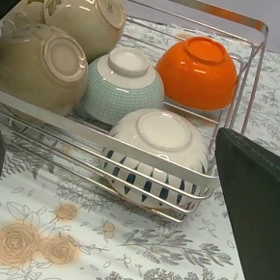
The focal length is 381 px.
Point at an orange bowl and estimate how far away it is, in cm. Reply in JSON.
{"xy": [196, 71], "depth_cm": 47.3}
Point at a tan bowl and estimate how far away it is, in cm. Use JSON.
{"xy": [40, 67], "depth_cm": 37.0}
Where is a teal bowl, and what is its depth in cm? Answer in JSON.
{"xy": [124, 86], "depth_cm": 43.2}
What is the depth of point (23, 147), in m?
0.434
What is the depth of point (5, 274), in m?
0.324
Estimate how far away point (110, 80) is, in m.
0.434
